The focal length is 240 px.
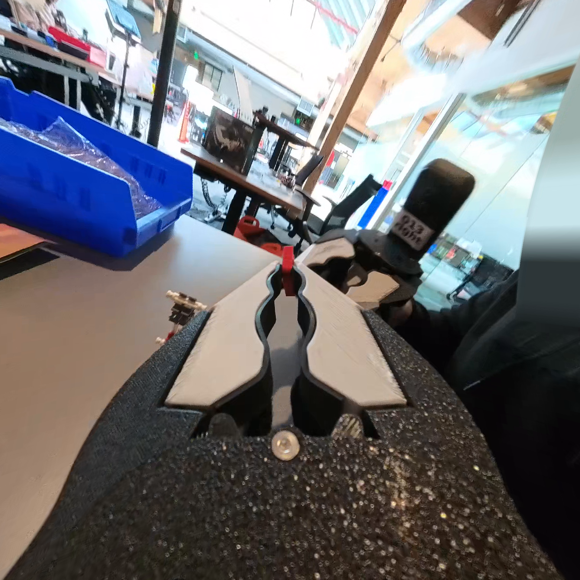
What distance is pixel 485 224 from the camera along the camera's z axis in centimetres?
308.3

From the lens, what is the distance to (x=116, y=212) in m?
0.27

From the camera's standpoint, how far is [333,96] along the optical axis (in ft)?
14.19

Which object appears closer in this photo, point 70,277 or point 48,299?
point 48,299

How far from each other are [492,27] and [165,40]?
3.78 metres

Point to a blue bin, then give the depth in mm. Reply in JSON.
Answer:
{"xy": [78, 188], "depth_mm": 257}

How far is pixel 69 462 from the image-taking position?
0.15 m

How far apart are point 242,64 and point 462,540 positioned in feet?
21.41

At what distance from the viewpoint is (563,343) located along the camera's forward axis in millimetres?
236

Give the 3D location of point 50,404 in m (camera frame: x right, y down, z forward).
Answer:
(-0.161, 0.077, 0.164)

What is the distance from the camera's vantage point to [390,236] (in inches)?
10.48

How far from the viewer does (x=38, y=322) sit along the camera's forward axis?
0.20 metres

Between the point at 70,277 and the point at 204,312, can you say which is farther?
the point at 70,277

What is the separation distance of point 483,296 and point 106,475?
1.551 ft

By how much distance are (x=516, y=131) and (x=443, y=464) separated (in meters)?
4.40

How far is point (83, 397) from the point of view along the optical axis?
17.5 centimetres

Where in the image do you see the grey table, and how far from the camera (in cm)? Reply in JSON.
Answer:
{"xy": [94, 345], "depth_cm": 20.8}

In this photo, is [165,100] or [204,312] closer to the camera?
[204,312]

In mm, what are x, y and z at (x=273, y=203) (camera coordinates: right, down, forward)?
(-102, -529, 1483)
